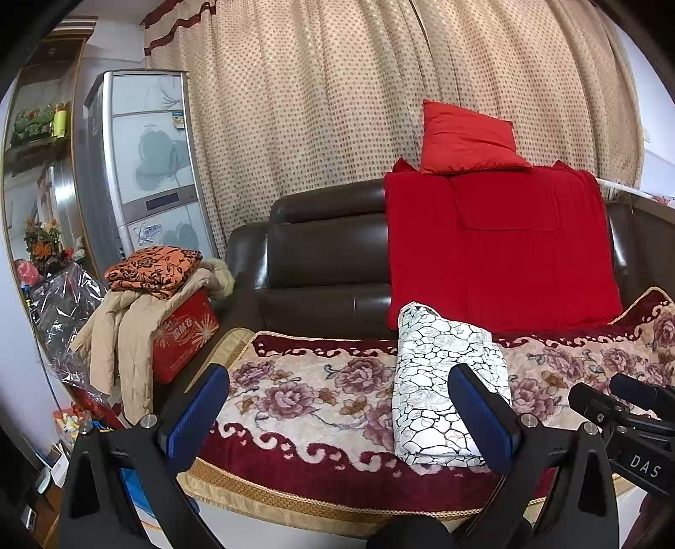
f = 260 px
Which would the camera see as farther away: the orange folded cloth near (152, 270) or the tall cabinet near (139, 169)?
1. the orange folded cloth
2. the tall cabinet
2. the tall cabinet
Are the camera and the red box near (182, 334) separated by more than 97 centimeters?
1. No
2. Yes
1. No
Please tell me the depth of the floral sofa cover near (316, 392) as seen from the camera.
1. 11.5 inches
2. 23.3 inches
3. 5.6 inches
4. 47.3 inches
2. 23.3 inches
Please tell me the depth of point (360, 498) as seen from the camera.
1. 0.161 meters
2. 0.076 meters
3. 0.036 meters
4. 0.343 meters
4. 0.343 meters
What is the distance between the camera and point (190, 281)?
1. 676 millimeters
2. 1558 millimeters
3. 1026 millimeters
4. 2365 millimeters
1. 676 millimeters
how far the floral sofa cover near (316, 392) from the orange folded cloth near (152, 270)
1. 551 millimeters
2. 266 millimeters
1. 551 millimeters
